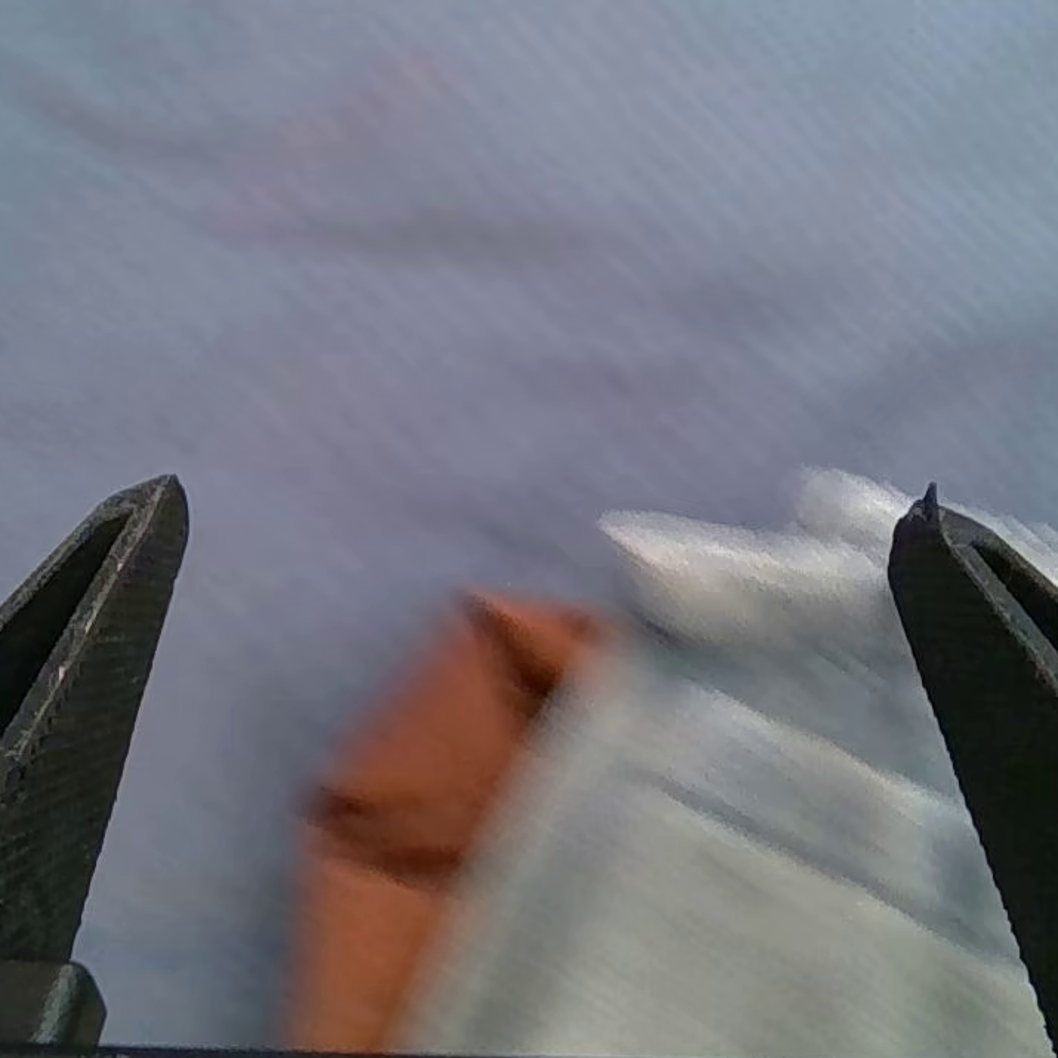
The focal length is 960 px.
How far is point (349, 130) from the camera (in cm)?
19.8
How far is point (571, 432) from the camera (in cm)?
19.5
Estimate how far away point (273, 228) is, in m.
0.189
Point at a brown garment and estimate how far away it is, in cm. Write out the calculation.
Position in the image: (400, 808)
Endpoints: (333, 777), (471, 845)
Apparent size = √((471 - 333)² + (845 - 777)²) = 154 px
True size ≈ 2.5 cm
Depth = focal length × true size / apparent size = 960 × 2.5 / 154 = 15.6 cm
